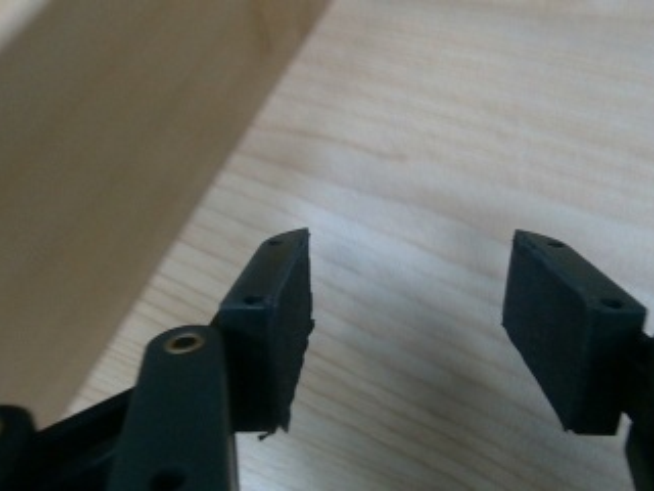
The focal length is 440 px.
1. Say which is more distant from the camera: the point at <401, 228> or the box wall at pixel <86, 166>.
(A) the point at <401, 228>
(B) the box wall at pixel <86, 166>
A
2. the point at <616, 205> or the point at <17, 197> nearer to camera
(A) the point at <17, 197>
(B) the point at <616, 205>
A
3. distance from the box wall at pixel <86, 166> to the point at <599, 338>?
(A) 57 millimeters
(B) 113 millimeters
B
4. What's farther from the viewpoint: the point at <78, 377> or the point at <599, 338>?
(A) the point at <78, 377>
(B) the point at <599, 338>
A
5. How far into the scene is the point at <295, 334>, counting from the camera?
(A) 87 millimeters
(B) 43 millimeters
A
